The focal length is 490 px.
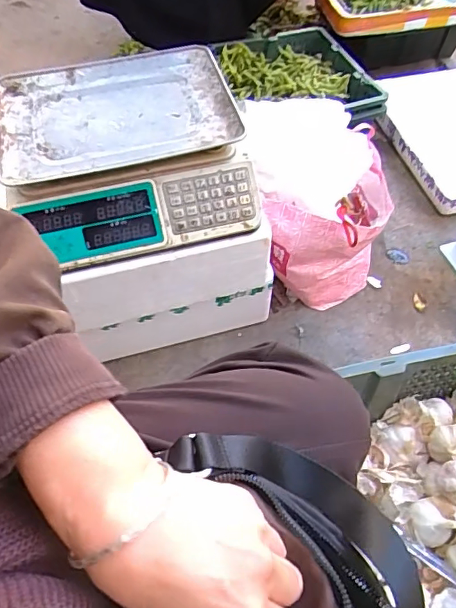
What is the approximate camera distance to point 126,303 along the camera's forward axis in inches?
29.14

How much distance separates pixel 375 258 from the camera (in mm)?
1042

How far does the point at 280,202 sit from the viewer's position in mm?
820

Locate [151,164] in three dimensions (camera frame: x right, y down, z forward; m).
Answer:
(-0.101, -0.185, 0.650)

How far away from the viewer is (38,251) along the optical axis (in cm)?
27.1

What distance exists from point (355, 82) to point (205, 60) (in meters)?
0.545

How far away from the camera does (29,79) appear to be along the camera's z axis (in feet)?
2.385

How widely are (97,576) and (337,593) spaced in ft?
0.417

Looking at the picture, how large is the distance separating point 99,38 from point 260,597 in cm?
171.2

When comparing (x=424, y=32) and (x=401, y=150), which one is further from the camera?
(x=424, y=32)

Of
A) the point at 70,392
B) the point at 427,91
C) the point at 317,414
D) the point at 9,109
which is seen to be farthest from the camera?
the point at 427,91

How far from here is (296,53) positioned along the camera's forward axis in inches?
50.06

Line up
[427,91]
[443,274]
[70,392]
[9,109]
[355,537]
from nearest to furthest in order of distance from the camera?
[70,392] < [355,537] < [9,109] < [443,274] < [427,91]

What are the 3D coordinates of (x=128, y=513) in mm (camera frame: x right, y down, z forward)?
(-45, 94, 219)

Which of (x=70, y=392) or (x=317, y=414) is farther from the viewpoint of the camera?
(x=317, y=414)

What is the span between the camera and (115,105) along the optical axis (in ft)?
2.360

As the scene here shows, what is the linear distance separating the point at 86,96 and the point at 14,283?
575mm

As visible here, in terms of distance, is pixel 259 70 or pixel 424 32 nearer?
pixel 259 70

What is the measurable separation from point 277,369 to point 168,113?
0.467m

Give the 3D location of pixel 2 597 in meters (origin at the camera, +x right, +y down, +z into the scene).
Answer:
(-0.096, 0.124, 0.207)

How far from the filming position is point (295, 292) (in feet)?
3.052

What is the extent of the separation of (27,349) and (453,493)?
1.743 ft

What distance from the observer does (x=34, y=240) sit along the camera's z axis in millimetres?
275
